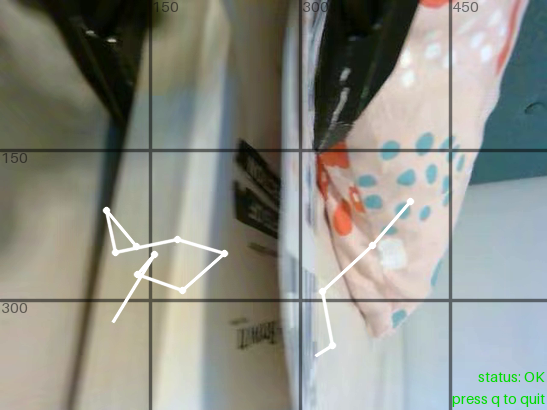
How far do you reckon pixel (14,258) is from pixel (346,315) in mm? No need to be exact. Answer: around 274 mm
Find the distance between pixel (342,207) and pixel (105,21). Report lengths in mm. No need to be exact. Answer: around 203 mm
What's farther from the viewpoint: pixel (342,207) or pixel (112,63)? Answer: pixel (342,207)
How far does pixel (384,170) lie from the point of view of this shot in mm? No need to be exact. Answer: around 221 mm
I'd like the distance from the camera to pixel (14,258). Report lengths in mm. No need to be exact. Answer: around 68 mm
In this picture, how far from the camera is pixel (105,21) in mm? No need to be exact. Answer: around 70 mm
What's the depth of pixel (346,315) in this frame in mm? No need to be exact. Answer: around 302 mm
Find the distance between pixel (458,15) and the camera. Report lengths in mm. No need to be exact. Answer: around 161 mm
